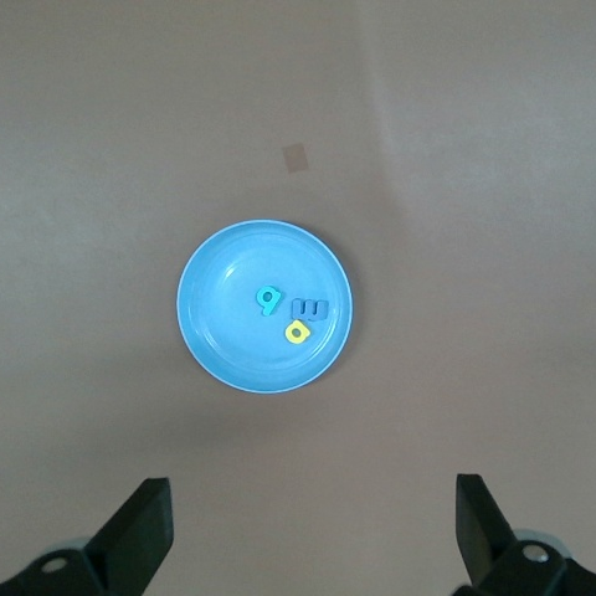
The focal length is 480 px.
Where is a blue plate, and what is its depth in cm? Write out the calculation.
Position in the image: (258, 261)
Endpoints: (202, 244), (326, 368)
Size in pixels = √((326 − 202)² + (368 − 244)²) = 175 px
Actual size ≈ 19.7 cm
Depth = focal length × actual size / size in pixels = 480 × 19.7 / 175 = 54.0 cm
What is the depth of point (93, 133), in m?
0.540
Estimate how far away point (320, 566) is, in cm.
61.2
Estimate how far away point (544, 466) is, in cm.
59.4
